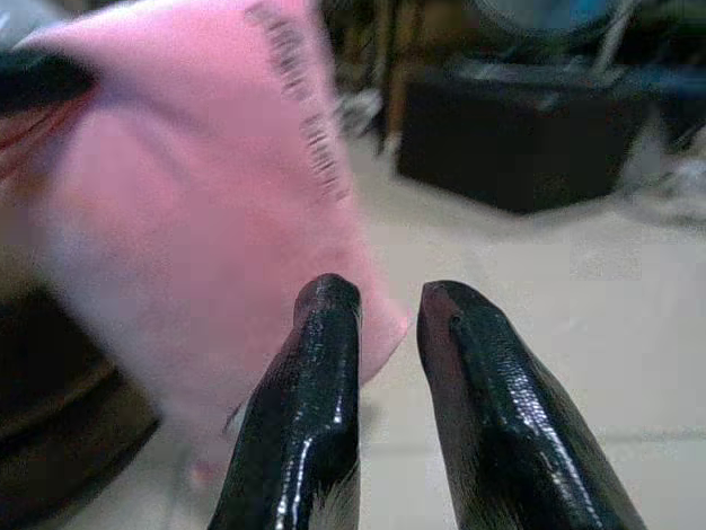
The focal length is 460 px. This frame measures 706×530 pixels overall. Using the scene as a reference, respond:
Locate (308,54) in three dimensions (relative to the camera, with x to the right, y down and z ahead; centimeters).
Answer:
(-3.3, -15.6, 33.4)

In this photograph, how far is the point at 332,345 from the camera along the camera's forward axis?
6.7 cm

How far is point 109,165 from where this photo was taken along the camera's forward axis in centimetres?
28.2

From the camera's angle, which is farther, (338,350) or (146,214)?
(146,214)

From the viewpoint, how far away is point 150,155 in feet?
0.95

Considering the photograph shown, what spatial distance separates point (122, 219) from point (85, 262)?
0.04m

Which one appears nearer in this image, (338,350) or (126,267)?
(338,350)

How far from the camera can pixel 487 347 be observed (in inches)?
2.63

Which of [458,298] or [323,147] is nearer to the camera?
[458,298]

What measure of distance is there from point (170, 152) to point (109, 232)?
0.213ft

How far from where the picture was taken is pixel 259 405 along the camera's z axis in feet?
0.21

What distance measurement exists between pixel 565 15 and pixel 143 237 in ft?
3.54

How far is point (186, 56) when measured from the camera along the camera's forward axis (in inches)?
11.04

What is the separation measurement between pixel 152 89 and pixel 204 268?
124 mm

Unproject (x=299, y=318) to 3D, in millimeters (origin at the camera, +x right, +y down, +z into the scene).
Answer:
(-9, 9, 78)

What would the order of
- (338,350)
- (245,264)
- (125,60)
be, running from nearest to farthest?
(338,350), (125,60), (245,264)

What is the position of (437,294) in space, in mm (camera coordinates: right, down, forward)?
(17, 6, 91)

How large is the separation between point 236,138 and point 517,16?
3.209 ft

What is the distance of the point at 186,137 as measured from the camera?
0.29 m

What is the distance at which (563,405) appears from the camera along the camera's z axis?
0.202 feet

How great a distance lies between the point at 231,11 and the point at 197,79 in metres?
0.06

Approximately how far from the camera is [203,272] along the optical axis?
331 mm

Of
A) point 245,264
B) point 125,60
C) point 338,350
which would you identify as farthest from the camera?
point 245,264
